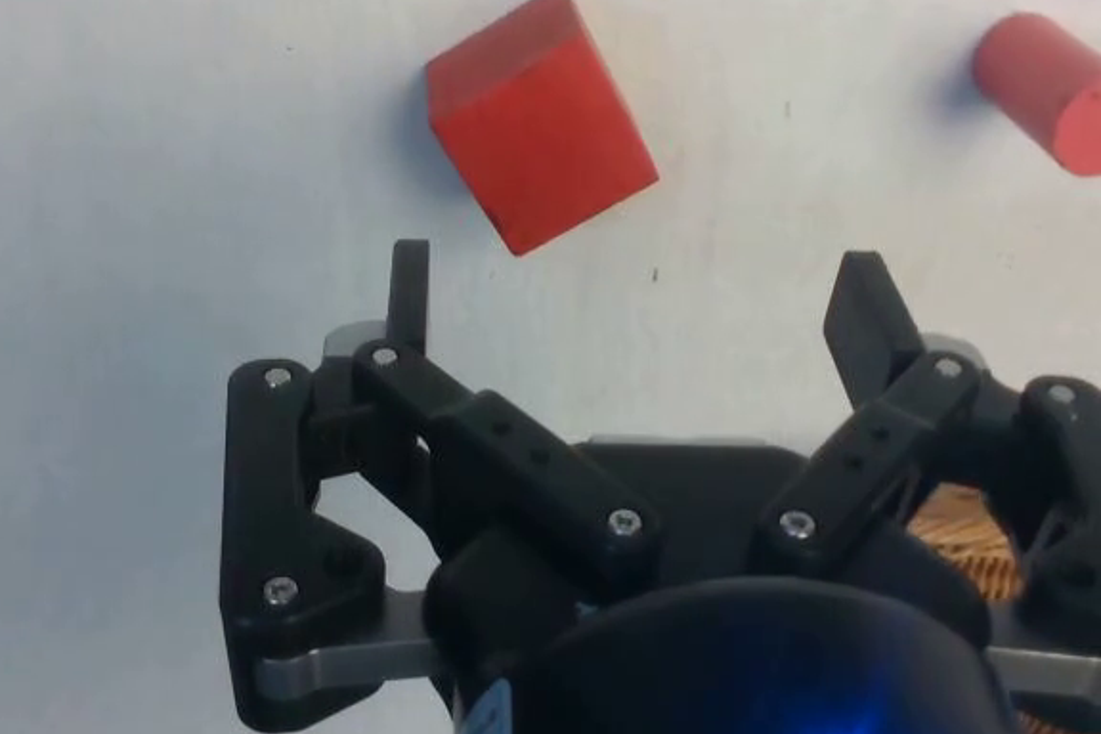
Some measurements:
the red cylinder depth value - 334 mm
